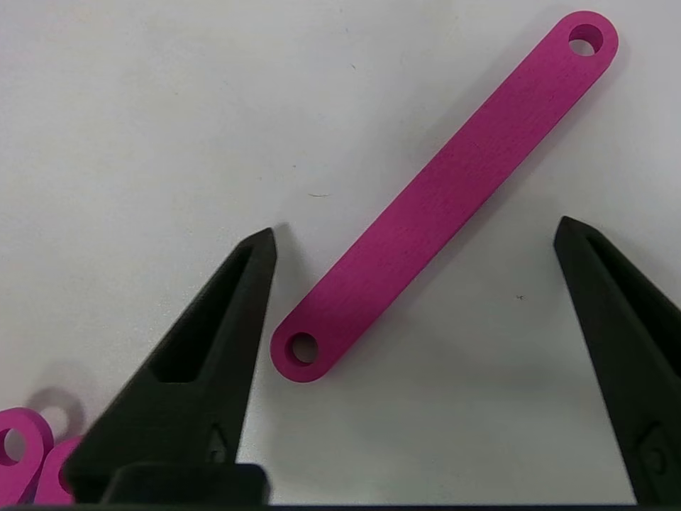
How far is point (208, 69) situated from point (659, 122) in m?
0.130

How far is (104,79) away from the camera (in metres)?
0.148

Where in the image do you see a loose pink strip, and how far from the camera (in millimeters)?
[443,195], 119 millimeters

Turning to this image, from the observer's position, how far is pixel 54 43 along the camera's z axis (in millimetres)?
152

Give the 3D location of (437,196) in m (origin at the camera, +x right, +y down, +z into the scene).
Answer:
(0.026, -0.015, 0.119)

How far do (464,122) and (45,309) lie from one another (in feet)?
0.438

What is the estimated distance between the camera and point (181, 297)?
5.35 inches

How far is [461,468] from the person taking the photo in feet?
0.388

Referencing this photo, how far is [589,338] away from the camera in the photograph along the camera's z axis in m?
0.100

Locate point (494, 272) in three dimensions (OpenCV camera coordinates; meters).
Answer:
(0.042, 0.004, 0.122)

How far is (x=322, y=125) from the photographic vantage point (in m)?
0.135

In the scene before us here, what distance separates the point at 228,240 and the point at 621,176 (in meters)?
0.111

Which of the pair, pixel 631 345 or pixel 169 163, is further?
pixel 169 163

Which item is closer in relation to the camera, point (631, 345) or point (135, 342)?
point (631, 345)

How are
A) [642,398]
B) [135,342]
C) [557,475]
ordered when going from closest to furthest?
[642,398] < [557,475] < [135,342]

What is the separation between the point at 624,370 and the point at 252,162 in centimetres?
10.8

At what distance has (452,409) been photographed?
120 millimetres

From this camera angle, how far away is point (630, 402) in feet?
0.271
